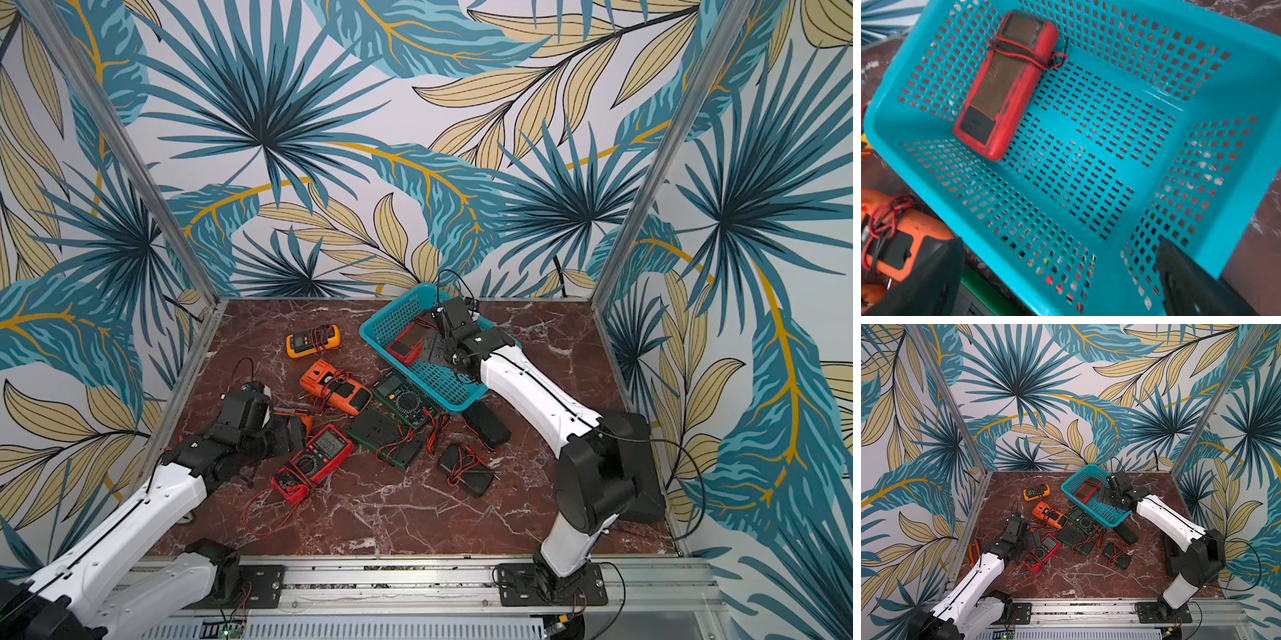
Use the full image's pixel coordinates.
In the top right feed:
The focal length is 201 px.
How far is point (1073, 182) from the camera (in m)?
0.267
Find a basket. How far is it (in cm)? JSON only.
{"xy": [1270, 60], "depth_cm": 15.1}
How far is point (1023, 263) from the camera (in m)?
0.176
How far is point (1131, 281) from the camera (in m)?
0.183
